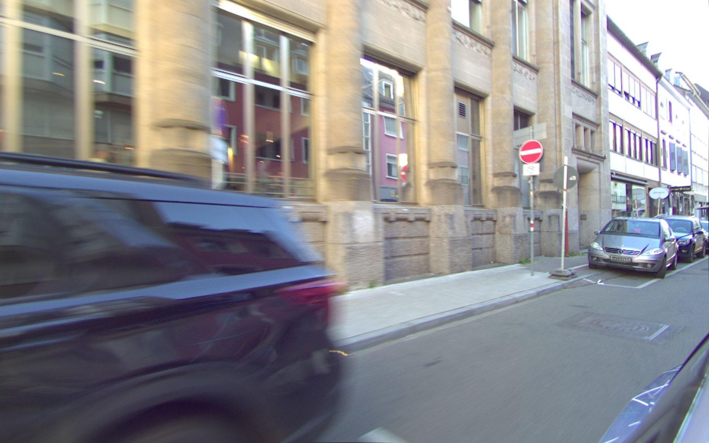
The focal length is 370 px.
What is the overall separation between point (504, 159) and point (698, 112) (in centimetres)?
3811

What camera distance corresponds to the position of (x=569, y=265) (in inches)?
441

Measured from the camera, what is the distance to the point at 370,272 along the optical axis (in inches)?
301

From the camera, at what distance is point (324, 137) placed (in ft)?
25.7

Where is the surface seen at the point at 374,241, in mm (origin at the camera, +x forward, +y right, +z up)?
(7769, 526, -487)

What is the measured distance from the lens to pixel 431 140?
9999 millimetres

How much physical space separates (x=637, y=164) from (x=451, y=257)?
19.6 metres

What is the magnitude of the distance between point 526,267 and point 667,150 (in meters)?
25.6

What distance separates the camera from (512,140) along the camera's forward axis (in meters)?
12.0

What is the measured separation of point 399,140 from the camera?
31.8 feet

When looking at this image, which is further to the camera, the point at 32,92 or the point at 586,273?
the point at 586,273

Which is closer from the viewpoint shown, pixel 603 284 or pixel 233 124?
pixel 233 124

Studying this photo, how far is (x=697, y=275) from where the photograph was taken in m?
9.76

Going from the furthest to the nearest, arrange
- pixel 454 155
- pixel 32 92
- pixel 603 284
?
1. pixel 454 155
2. pixel 603 284
3. pixel 32 92

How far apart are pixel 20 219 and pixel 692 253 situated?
18.0 metres

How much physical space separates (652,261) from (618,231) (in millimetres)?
1279

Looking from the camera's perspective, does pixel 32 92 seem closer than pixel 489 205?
Yes

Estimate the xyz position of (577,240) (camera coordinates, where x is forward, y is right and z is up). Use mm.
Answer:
(14612, 9084, -896)

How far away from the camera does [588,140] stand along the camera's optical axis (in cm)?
1674

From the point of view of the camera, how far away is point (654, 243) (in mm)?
9904

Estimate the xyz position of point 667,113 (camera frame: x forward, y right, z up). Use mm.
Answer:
(26840, 23232, 7326)

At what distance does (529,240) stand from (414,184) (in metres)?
4.95

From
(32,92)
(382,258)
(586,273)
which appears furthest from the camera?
(586,273)
